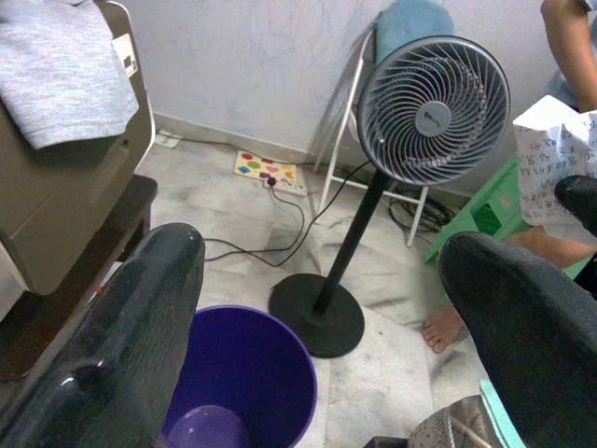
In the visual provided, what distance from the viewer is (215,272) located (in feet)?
3.704

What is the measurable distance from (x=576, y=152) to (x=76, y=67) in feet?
1.255

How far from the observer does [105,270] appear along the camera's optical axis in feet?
1.773

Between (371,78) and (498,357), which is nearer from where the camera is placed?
(498,357)

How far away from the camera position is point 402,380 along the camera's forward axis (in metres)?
1.042

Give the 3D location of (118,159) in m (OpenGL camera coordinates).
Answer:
(-0.226, 0.081, -0.477)

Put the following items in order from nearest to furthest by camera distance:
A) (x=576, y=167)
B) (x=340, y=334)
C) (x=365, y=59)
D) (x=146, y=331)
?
(x=146, y=331)
(x=576, y=167)
(x=340, y=334)
(x=365, y=59)

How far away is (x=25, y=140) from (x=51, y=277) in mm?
126

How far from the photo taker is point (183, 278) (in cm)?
8.0

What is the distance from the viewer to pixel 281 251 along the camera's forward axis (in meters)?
1.282

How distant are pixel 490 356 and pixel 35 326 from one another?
505 mm

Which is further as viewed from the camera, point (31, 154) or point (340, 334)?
point (340, 334)

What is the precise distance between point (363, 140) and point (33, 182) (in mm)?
517

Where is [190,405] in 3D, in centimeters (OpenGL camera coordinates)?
(-22.3, -37.7, -78.3)

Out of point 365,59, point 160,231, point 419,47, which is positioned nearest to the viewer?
point 160,231

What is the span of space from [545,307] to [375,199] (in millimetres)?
819

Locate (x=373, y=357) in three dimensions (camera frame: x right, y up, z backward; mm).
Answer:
(213, -378, -1071)

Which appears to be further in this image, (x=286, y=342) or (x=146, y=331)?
(x=286, y=342)

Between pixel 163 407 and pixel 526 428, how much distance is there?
7.1cm

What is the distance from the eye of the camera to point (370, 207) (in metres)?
0.885

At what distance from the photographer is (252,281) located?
114.3cm

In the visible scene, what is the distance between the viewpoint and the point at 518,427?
75 mm

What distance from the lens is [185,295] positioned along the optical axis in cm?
8.3
